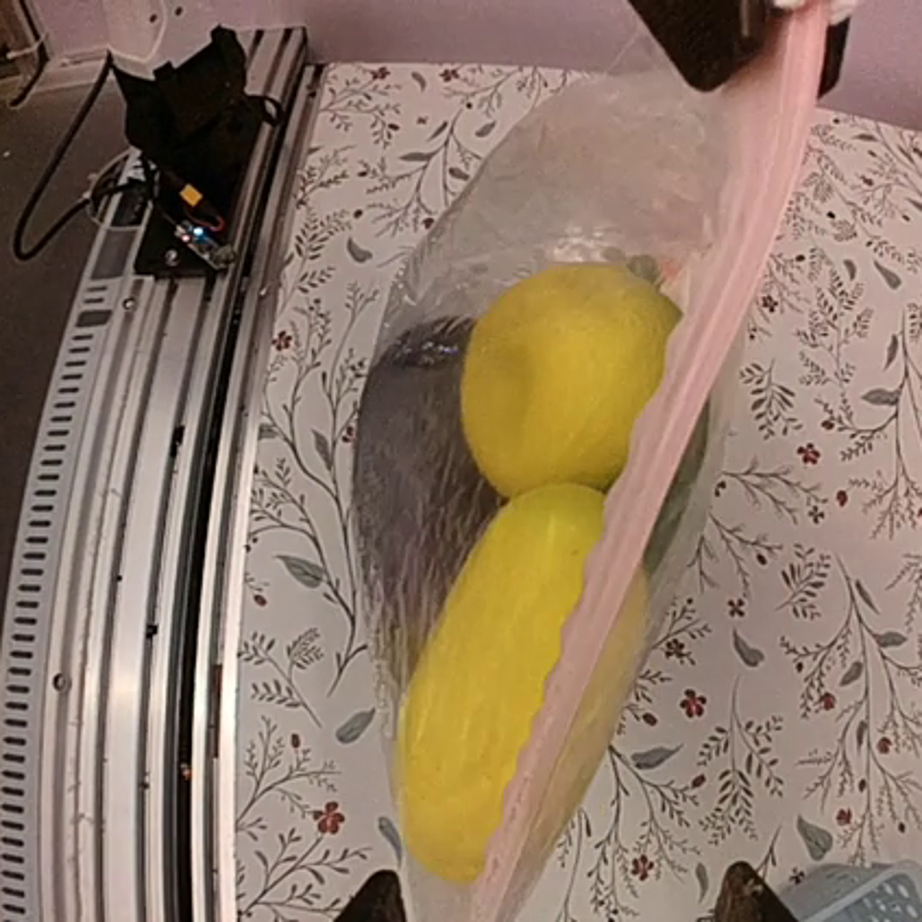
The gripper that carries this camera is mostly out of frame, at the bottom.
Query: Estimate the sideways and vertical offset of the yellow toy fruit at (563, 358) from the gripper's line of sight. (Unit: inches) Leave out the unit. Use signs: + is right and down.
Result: 0, -2
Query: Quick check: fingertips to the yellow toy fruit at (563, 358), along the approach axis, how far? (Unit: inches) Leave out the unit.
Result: 5
